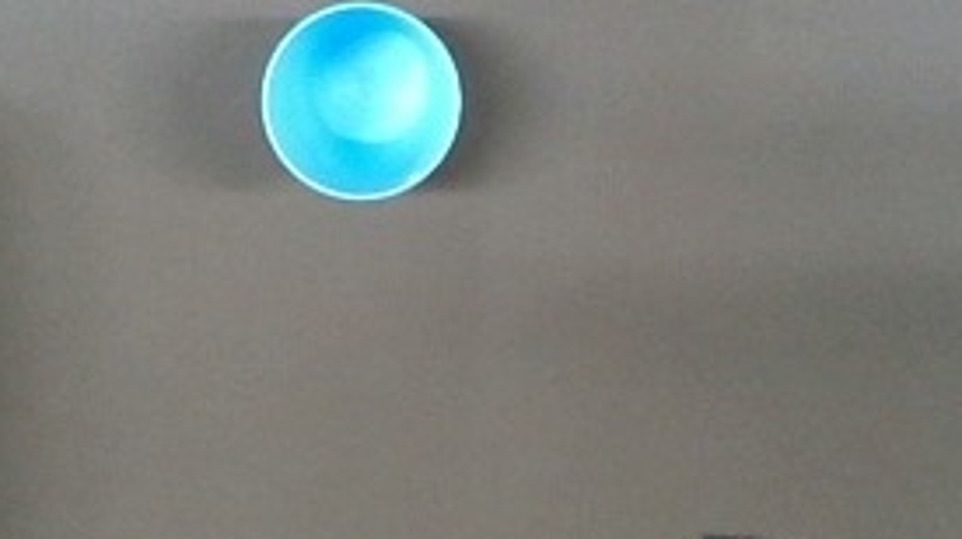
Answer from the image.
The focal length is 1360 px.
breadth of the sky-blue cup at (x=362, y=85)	82 mm
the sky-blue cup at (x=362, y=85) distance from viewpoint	598 mm
